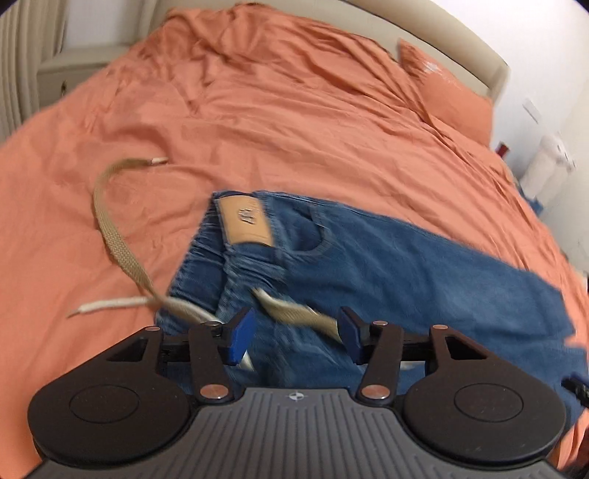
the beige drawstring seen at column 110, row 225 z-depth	21.8 cm
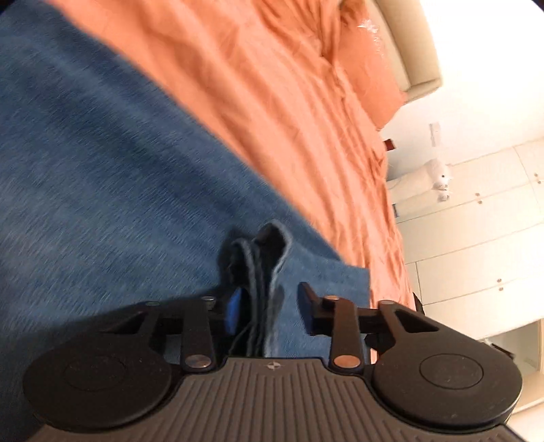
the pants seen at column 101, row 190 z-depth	9.4 cm
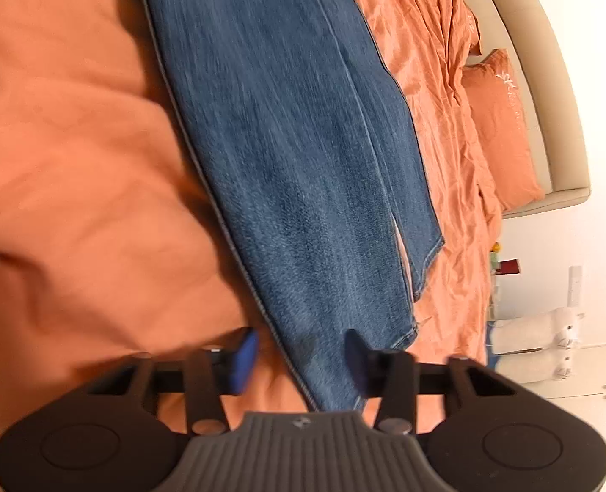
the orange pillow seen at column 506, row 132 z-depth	100.5 cm
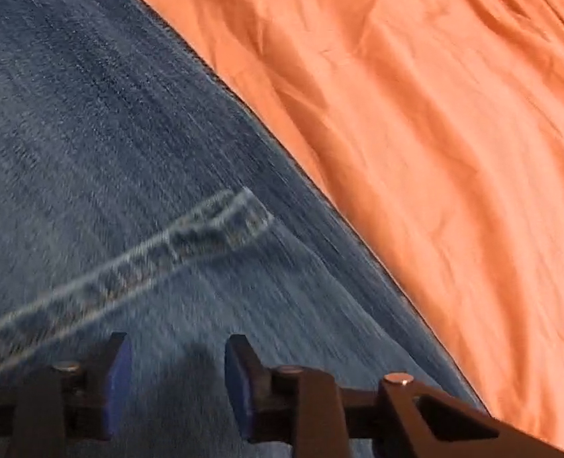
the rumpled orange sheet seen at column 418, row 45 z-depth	32.5 cm
